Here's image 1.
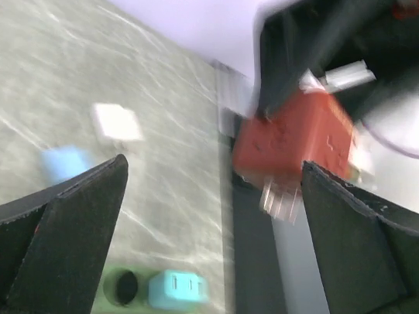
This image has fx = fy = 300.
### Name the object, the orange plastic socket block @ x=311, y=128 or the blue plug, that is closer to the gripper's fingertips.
orange plastic socket block

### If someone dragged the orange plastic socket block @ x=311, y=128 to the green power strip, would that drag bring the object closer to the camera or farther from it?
farther

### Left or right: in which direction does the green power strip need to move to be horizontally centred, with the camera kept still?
right

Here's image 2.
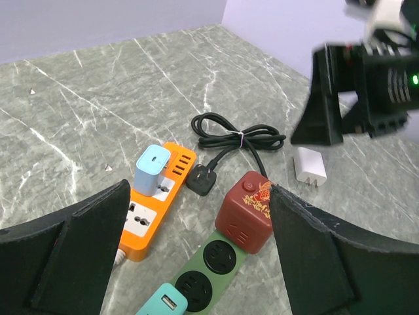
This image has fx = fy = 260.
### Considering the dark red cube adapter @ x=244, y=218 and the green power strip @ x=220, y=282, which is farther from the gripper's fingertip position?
green power strip

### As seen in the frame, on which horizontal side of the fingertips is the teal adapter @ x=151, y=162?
left

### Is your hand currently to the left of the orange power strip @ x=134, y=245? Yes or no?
No

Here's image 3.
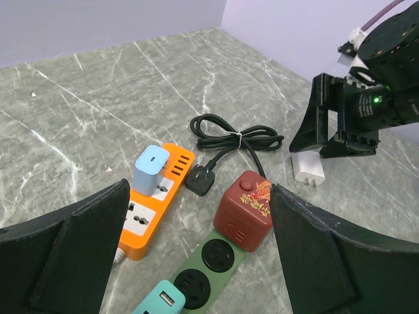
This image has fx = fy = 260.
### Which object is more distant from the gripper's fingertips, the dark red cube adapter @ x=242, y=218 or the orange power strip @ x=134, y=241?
orange power strip

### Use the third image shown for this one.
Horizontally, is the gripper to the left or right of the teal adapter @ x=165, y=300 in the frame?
right

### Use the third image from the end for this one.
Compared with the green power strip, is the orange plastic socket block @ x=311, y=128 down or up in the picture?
up

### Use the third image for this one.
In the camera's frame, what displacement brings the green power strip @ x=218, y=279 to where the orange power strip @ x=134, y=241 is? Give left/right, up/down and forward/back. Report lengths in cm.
8.7 to the left, 3.8 up and 0.2 forward

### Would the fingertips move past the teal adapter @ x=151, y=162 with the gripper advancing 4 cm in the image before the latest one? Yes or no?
No

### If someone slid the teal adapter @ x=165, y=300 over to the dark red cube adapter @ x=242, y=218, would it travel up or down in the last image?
up

